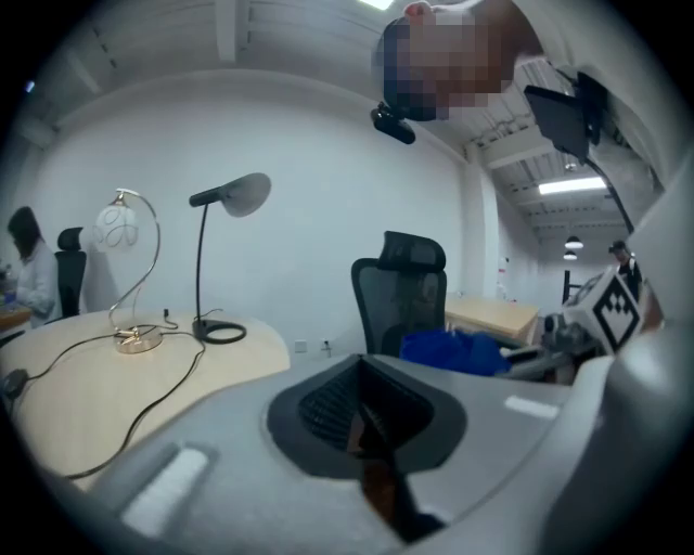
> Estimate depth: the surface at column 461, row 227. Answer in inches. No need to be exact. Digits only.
65
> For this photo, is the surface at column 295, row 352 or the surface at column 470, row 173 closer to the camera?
surface at column 295, row 352
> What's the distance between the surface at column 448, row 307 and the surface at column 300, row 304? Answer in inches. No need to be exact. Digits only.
36
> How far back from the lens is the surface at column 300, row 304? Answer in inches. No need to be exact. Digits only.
40
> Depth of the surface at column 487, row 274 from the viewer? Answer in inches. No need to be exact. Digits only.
62
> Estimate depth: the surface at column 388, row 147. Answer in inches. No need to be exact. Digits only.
47
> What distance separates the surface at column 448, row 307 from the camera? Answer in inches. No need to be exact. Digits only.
36
